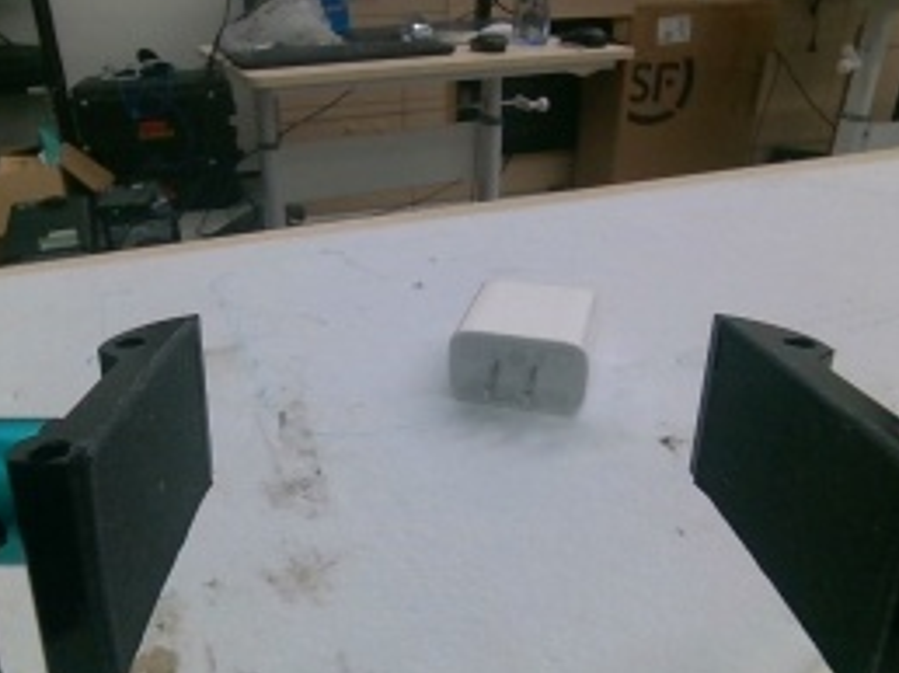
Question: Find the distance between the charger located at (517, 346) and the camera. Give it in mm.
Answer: 254 mm

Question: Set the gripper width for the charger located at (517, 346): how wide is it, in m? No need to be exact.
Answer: 0.05 m

